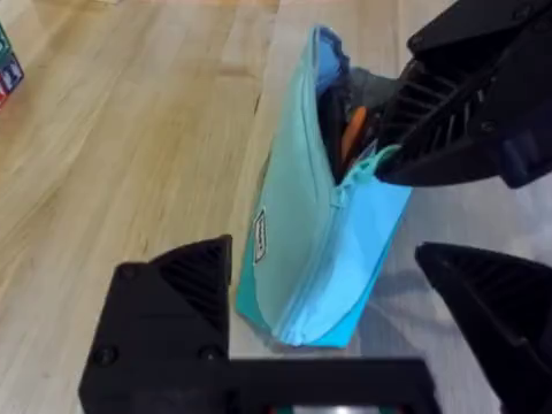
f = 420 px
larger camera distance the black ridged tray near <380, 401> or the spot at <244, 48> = not in view
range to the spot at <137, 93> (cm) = 39
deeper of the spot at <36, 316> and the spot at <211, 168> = spot at <211, 168>
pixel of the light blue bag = <315, 248>
